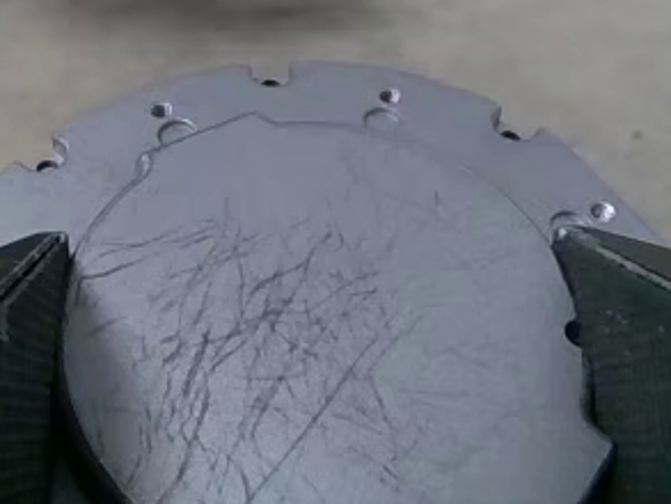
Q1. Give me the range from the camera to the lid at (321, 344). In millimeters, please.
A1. 98 millimeters

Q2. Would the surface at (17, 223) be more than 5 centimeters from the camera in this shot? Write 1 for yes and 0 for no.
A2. 1

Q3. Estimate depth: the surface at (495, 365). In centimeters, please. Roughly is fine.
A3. 10 centimeters

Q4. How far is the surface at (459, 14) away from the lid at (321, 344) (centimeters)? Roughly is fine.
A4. 14 centimeters

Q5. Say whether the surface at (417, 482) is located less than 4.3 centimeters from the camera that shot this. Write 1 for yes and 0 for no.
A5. 0

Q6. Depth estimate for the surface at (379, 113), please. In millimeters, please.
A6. 123 millimeters

